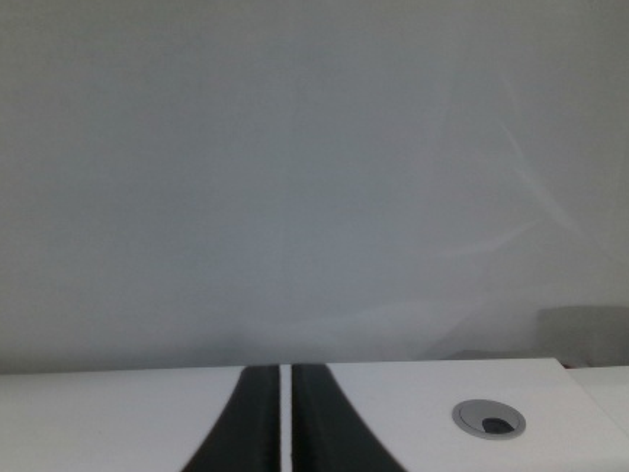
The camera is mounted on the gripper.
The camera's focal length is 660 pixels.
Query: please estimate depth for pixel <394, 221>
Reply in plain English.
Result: 63.5cm from the camera.
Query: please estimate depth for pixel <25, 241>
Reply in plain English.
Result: 58.3cm from the camera.
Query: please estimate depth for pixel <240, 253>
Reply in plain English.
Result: 61.8cm from the camera.
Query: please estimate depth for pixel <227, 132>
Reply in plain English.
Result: 57.8cm from the camera.
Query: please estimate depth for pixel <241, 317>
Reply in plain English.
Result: 64.0cm from the camera.
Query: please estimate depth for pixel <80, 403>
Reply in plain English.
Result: 56.3cm from the camera.
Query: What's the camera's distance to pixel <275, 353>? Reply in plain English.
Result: It's about 65.7cm away.
